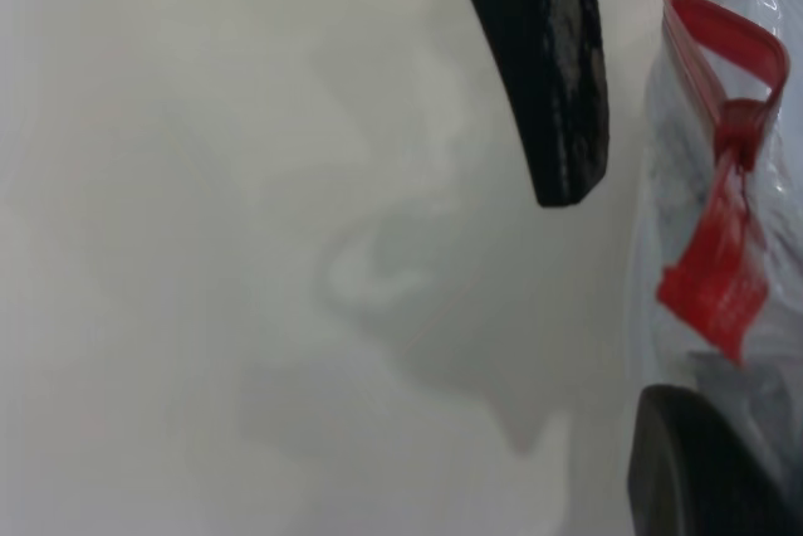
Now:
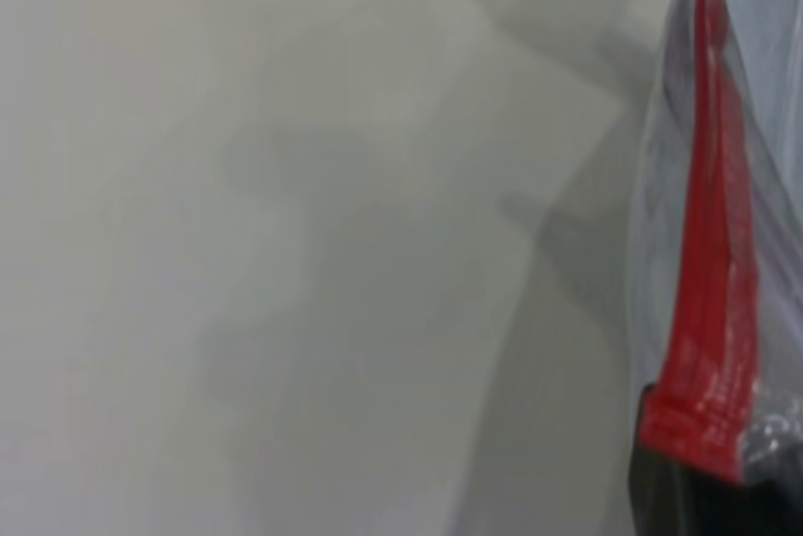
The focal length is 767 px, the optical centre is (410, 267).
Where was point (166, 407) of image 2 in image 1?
out of view
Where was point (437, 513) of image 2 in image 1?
out of view
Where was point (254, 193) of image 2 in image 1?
[197, 402]
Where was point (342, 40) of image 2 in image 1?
[262, 196]
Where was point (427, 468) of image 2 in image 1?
out of view
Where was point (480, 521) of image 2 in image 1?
out of view
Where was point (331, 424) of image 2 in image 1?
out of view
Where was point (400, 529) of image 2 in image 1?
out of view
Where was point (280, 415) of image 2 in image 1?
out of view
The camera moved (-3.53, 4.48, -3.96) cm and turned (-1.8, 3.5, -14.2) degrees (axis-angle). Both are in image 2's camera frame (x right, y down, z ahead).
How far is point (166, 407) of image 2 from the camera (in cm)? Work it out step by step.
Same point in image 1: out of view, so can't triangulate
Depth ≈ 26.1 cm
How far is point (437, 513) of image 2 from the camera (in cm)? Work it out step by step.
Same point in image 1: out of view, so can't triangulate
Depth ≈ 24.7 cm
